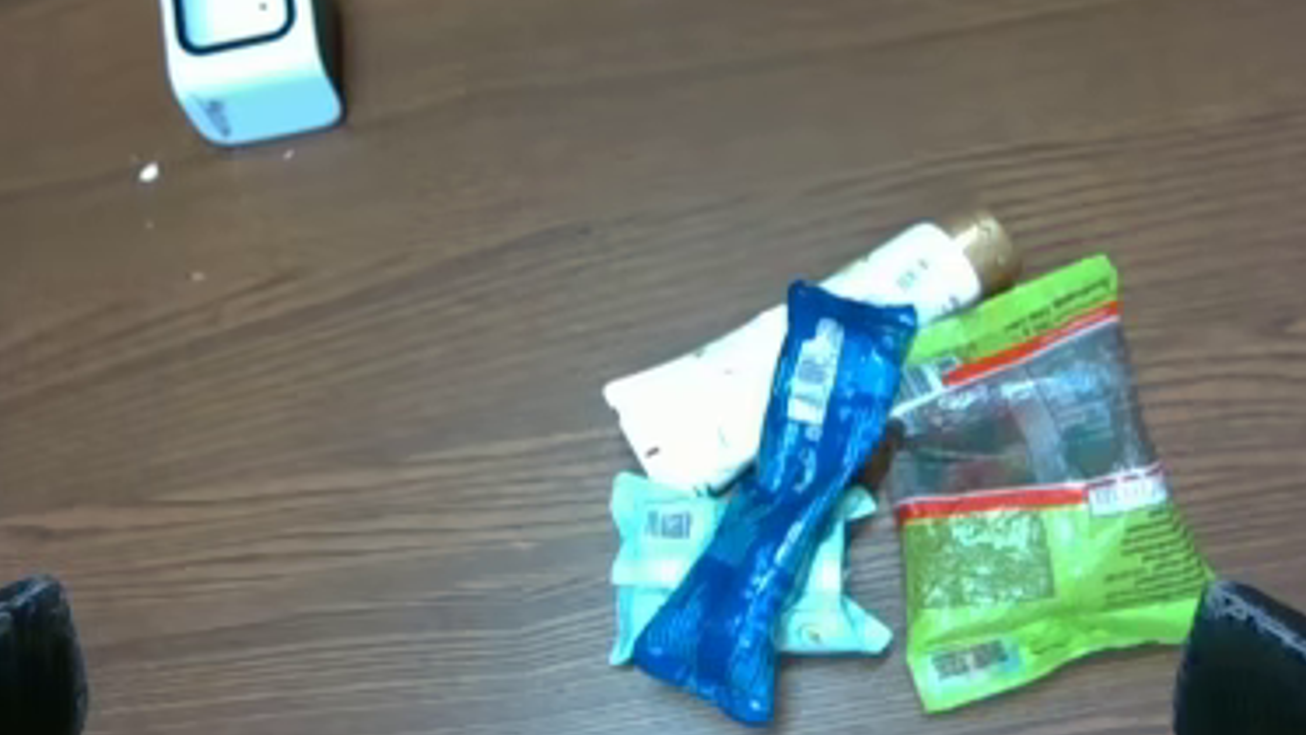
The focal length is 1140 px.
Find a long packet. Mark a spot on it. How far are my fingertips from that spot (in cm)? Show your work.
Where the fingertips would meet: at (621, 643), depth ≈ 9.5 cm
Long packet: at (1059, 575), depth ≈ 48.4 cm
Forward = object depth - fingertip depth = 48.4 - 9.5 = 38.9 cm
Right of the fingertips ≈ 18.6 cm
Down from the fingertips ≈ 11.5 cm
Total distance = √(forward² + right² + down²) = √(38.9² + 18.6² + 11.5²) = 44.6 cm
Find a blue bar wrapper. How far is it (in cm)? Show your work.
Location: (709, 638)
Edges: (697, 695), (853, 302)
Apparent size = √((853 - 697)² + (695 - 302)²) = 423 px
Real size ≈ 18.3 cm
Depth = focal length × real size / apparent size = 1140 × 18.3 / 423 = 49.3 cm
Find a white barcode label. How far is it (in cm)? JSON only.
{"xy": [824, 348], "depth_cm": 51.1}
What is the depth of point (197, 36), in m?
0.655
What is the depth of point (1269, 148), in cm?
59.5
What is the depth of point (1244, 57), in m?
0.622
